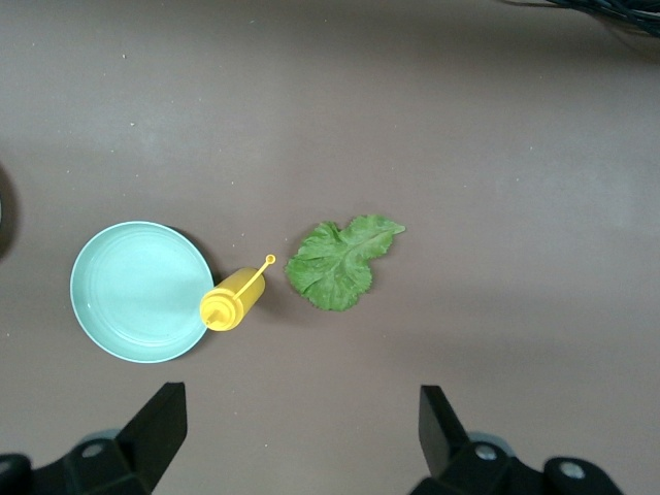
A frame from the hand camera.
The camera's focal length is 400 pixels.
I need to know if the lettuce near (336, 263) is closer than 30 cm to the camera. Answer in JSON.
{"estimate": false}
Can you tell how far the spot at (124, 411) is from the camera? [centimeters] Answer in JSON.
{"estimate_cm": 59.0}
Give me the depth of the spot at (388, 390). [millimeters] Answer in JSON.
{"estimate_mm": 584}
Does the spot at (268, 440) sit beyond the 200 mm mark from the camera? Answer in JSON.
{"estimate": true}
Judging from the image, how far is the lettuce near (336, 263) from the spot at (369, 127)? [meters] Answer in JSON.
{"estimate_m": 0.190}
